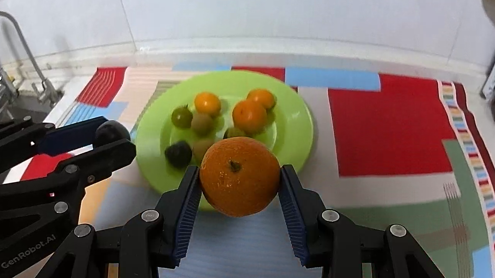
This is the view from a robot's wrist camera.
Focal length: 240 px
1. What's the actual width across the large orange at x=240, y=175?
3.9 centimetres
